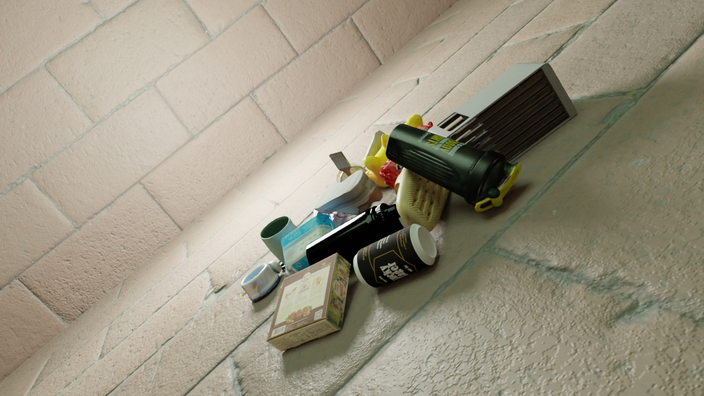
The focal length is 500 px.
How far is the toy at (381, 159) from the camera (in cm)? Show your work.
Edge pixels: (416, 114), (380, 187)
Physical span across the line of sight ≈ 20.2 cm
Span in pixels = √((416 − 380)² + (187 − 114)²) = 81 px
Distance from the camera = focal length × physical span / span in pixels = 500 × 20.2 / 81 = 124.7 cm
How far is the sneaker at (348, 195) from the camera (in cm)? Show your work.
Edge pixels: (319, 212), (370, 179)
Physical span across the line of sight ≈ 14.4 cm
Span in pixels = √((370 − 319)² + (212 − 179)²) = 61 px
Distance from the camera = focal length × physical span / span in pixels = 500 × 14.4 / 61 = 118.0 cm
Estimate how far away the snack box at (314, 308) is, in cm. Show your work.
Edge pixels: (268, 342), (349, 263)
Physical span across the line of sight ≈ 20.4 cm
Span in pixels = √((349 − 268)² + (342 − 263)²) = 113 px
Distance from the camera = focal length × physical span / span in pixels = 500 × 20.4 / 113 = 90.3 cm
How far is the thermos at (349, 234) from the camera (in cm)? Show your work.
Edge pixels: (309, 265), (398, 212)
Physical span across the line of sight ≈ 19.8 cm
Span in pixels = √((398 − 309)² + (265 − 212)²) = 104 px
Distance from the camera = focal length × physical span / span in pixels = 500 × 19.8 / 104 = 95.2 cm
